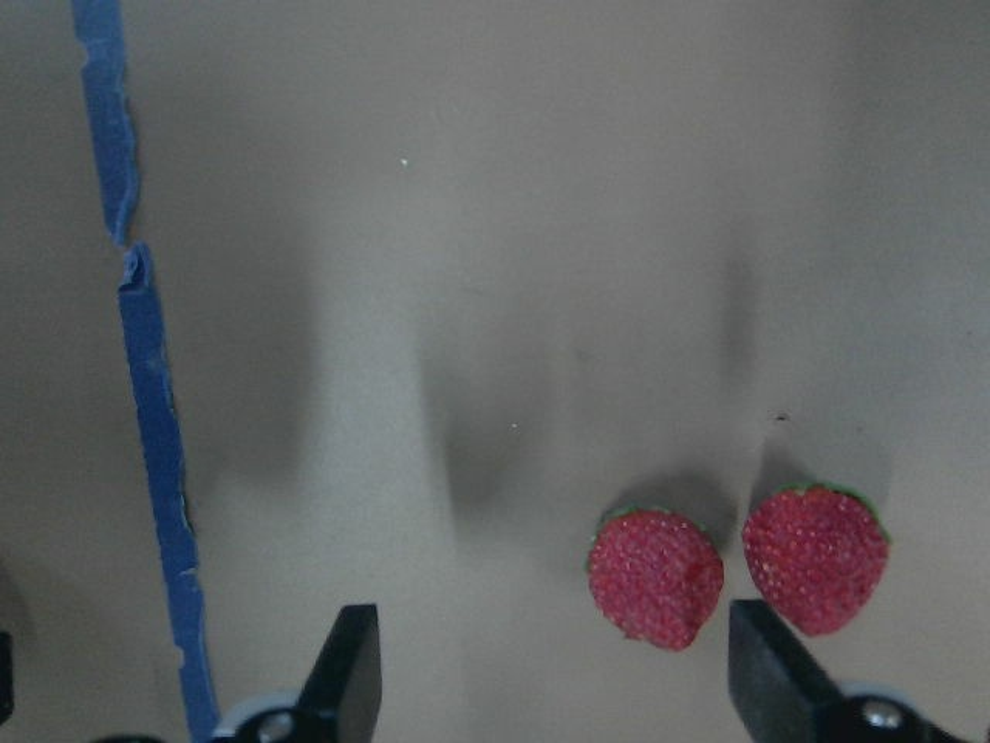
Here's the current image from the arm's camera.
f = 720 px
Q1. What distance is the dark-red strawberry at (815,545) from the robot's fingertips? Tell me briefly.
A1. Something like 6.2 centimeters.

